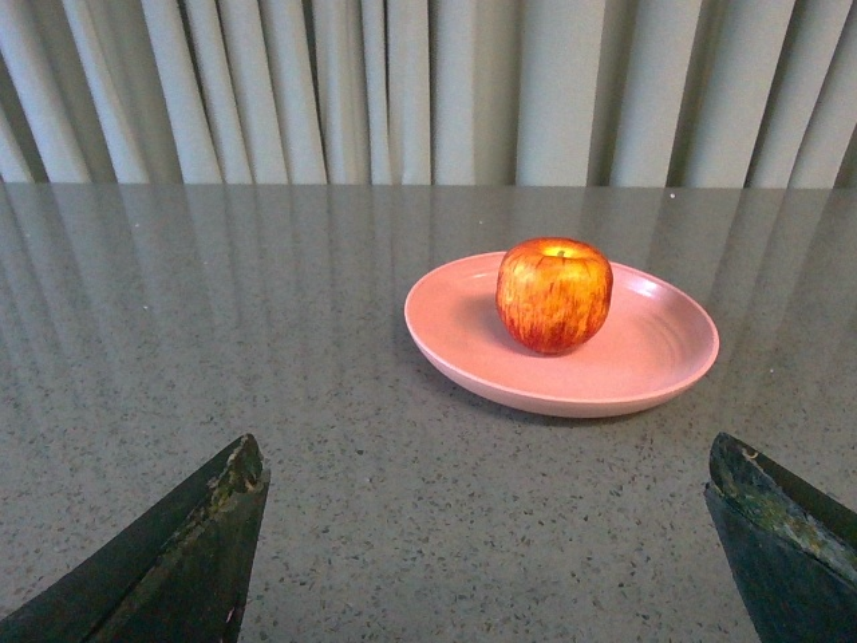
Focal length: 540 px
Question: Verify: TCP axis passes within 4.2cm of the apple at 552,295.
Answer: No.

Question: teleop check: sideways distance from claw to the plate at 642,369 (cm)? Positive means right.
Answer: 12.3

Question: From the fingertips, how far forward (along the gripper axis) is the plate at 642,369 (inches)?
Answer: 7.6

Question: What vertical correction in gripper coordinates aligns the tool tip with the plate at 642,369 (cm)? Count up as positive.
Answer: -11.6

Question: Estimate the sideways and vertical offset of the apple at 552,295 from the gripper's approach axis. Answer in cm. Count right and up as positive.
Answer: (6.2, -6.6)

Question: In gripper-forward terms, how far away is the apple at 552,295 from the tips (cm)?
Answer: 19.5

